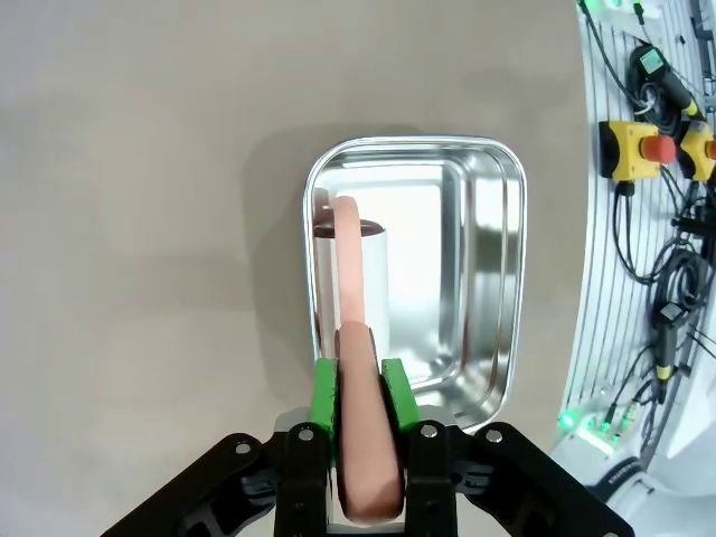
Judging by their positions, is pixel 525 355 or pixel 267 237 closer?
pixel 267 237

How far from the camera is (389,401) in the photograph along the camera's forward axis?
130mm

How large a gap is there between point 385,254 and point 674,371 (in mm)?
751

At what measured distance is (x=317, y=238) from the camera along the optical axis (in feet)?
0.656

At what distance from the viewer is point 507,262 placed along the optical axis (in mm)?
238

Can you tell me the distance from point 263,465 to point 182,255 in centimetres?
16.3

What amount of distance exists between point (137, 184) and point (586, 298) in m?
0.567

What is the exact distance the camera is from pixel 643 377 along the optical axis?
62.7 centimetres

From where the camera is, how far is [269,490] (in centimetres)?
10.2

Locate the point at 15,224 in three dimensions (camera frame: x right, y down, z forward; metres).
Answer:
(-0.214, -0.032, 0.189)

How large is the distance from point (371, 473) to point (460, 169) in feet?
0.670

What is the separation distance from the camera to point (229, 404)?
0.853ft

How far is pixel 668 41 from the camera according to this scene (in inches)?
18.55

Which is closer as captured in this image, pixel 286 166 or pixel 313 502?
pixel 313 502

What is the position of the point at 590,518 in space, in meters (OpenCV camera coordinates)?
(0.053, 0.055, 0.070)

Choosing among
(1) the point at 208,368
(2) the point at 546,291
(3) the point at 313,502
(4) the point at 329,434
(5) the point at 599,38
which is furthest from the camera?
(5) the point at 599,38

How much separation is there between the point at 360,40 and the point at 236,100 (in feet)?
0.278

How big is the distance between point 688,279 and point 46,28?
939mm

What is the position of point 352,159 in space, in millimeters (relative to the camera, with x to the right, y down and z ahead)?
(-2, -67, 229)

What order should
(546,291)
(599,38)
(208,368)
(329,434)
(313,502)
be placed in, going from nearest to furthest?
1. (313,502)
2. (329,434)
3. (208,368)
4. (546,291)
5. (599,38)

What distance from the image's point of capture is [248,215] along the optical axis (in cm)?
23.3

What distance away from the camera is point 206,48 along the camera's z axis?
0.200 m
